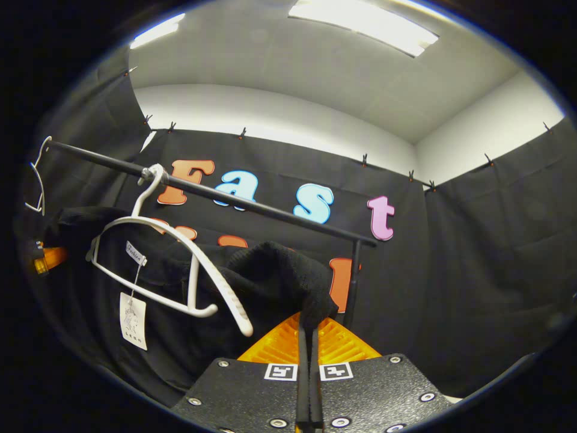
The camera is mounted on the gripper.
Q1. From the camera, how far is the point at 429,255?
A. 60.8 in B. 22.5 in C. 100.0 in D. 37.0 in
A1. D

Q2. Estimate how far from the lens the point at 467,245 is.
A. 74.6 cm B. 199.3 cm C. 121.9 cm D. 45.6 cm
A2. A

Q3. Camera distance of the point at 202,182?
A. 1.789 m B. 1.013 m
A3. B

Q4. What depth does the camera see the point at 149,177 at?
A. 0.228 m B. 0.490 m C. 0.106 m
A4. A

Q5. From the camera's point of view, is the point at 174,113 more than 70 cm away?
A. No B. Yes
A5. B

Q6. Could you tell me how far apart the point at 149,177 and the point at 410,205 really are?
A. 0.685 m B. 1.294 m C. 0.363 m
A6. B

